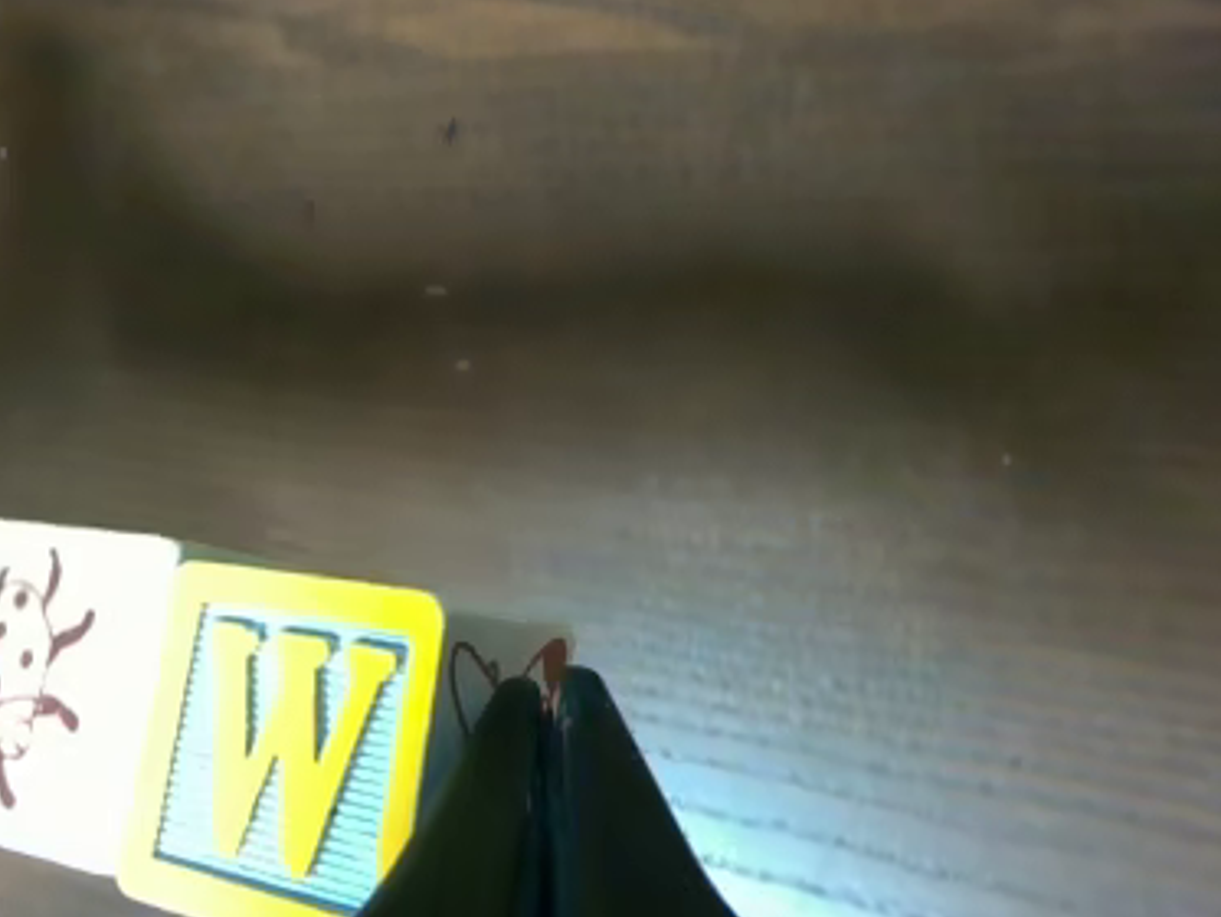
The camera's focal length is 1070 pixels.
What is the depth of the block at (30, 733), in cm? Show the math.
Actual size ≈ 3.0 cm
Opposite edges: (5, 846), (76, 530)
Apparent size = sqrt((76 - 5)^2 + (846 - 530)^2) = 324 px
Distance from the camera = focal length * actual size / apparent size = 1070 * 3.0 / 324 = 9.9 cm
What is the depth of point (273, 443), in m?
0.24
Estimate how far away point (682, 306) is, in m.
0.21
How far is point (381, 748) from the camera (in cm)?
8.4
